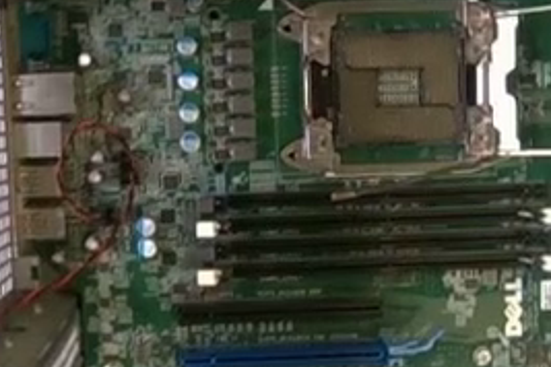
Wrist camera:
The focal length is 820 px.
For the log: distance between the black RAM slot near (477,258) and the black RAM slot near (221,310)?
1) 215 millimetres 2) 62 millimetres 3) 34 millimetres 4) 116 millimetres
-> 4)
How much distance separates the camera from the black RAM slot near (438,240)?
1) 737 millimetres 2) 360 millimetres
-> 2)
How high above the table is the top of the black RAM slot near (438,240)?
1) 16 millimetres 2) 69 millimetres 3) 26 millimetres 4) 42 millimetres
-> 1)
